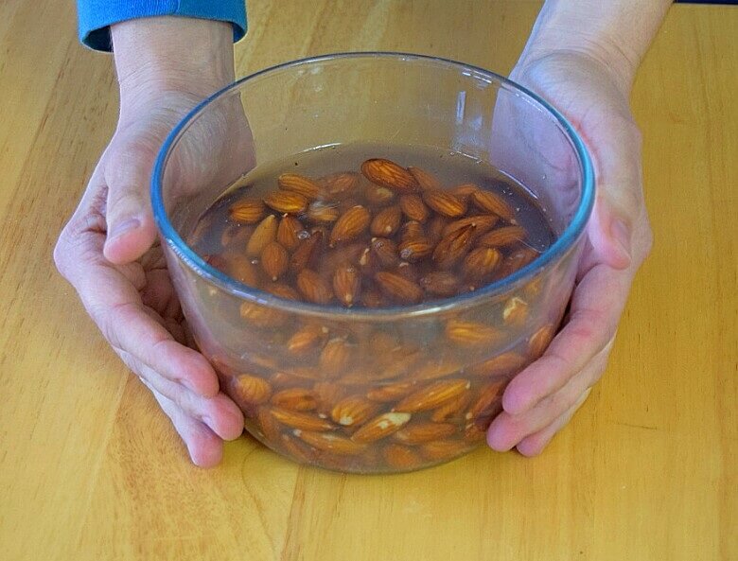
how far away is the almond at [432, 395] from the camera in this shot
(in cm) Digits only.
52.2
From the image, estimate how long the almond at [432, 395] really is. (in cm) Digits only.
2.8
